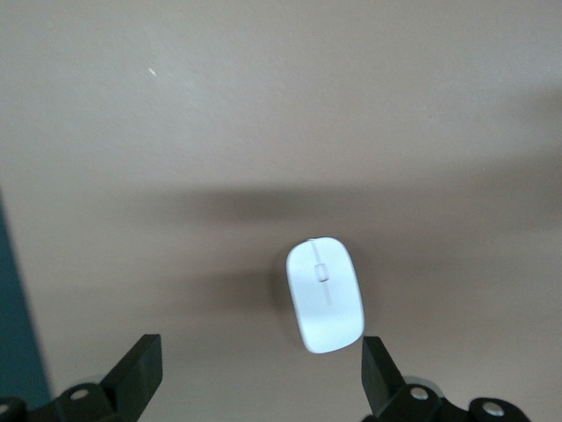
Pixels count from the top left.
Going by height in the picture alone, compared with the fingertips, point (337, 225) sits higher.
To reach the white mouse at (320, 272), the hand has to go right.
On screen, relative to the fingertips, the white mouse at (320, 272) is higher.
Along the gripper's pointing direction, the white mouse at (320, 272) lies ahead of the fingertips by 13 centimeters.
